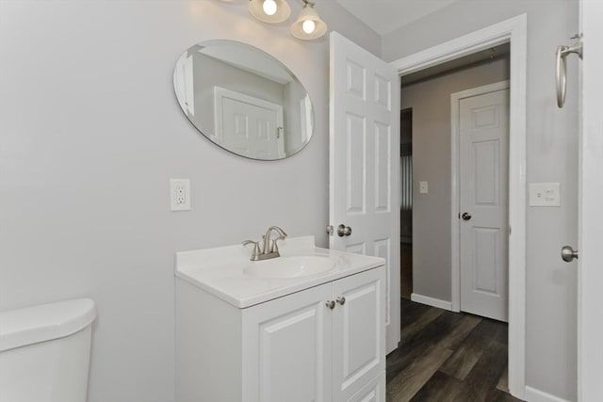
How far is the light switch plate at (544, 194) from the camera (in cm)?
151.6
